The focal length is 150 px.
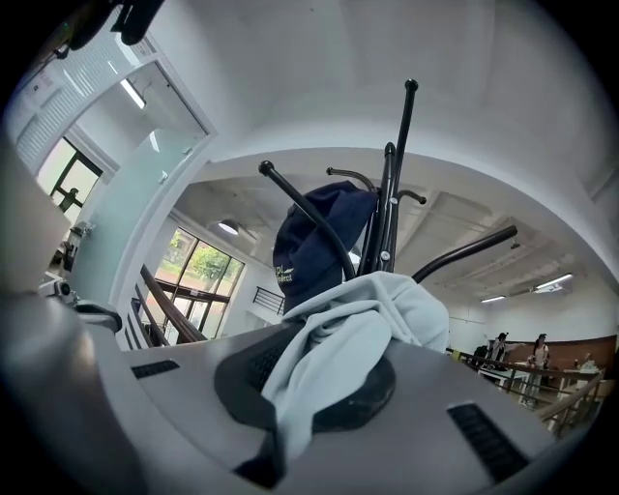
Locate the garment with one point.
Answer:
[335, 359]

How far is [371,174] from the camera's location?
771mm

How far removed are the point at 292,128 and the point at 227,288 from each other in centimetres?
619.0

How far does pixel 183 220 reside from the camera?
3113 millimetres

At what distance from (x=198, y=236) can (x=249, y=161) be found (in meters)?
4.055

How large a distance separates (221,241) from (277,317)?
370.4 cm

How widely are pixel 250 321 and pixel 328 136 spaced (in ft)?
23.821

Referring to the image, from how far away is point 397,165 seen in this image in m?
0.207

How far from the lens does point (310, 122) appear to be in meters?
1.021

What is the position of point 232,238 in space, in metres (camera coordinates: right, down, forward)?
(-2.436, -0.334, 4.270)

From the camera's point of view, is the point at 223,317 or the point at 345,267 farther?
the point at 223,317

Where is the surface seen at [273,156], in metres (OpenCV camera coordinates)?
(-0.251, -0.632, 0.881)

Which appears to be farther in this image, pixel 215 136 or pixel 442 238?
pixel 442 238

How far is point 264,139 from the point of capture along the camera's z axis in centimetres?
103.0

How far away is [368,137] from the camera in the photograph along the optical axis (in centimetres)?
70.4

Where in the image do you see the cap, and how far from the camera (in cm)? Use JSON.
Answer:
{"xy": [314, 246], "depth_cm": 18.8}

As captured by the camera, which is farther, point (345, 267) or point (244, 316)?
point (244, 316)

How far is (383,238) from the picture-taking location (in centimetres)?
18.1

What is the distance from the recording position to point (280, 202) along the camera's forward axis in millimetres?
3459
